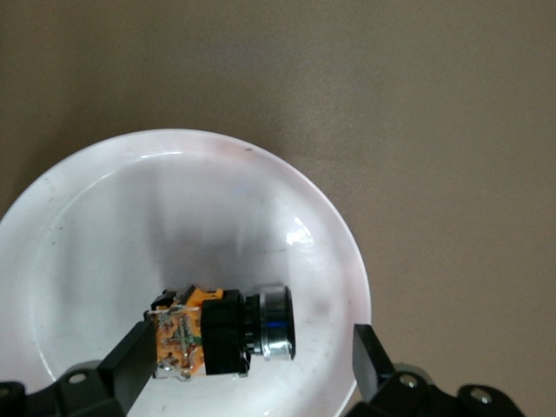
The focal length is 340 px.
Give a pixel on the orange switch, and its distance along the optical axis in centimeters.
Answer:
(221, 334), 15.3 centimeters

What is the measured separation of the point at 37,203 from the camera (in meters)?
0.154

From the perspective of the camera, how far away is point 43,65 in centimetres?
16.0

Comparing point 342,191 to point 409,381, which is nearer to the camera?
point 409,381

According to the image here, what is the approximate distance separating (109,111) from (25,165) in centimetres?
5.0

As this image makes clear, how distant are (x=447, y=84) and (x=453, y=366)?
162 millimetres

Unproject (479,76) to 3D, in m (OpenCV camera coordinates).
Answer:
(0.107, -0.072, 0.178)

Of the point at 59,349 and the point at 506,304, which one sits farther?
the point at 506,304

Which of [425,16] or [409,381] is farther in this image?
[425,16]

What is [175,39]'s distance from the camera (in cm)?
16.4

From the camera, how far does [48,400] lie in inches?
3.98

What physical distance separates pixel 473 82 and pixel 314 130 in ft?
0.297

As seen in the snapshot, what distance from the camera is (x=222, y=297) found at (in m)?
0.165

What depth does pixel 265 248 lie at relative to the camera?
0.177 metres

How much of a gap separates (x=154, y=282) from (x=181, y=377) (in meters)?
0.049

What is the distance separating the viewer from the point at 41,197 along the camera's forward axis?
15.3 cm

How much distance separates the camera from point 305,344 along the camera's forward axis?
185mm

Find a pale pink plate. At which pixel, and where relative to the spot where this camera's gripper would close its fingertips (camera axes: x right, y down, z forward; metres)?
[175, 209], offset (-0.042, -0.060, 0.006)

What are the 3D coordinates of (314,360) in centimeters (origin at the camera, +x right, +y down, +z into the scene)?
(1.9, 8.3, 18.6)
